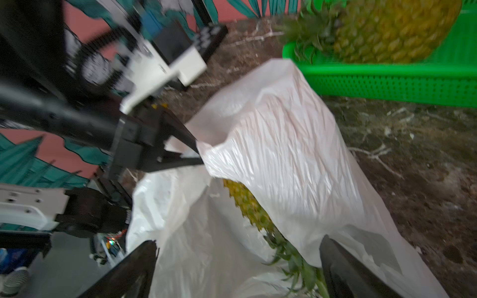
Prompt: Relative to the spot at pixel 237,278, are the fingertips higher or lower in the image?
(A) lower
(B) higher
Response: B

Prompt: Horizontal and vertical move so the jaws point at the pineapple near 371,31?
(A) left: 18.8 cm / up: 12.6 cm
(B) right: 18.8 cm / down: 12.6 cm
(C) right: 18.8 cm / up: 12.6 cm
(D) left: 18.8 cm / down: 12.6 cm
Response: C

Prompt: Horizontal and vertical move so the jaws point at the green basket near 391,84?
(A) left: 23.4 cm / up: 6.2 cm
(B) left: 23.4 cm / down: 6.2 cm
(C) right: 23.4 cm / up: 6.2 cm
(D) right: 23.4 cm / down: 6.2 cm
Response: C

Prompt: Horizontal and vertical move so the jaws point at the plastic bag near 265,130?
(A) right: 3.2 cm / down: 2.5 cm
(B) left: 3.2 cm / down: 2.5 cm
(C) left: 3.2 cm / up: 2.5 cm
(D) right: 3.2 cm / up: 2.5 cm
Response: D

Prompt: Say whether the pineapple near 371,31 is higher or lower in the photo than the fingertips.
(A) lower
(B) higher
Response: B

